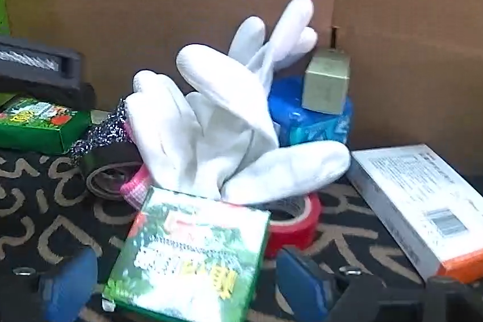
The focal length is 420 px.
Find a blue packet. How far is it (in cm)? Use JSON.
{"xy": [311, 118], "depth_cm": 23.1}
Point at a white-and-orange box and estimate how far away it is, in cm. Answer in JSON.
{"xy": [436, 215], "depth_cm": 20.3}
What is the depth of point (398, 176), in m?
0.239
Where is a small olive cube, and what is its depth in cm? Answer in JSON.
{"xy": [328, 82], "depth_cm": 21.7}
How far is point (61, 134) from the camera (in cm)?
29.3
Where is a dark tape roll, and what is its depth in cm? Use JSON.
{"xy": [106, 175], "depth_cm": 24.6}
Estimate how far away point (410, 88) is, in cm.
25.8
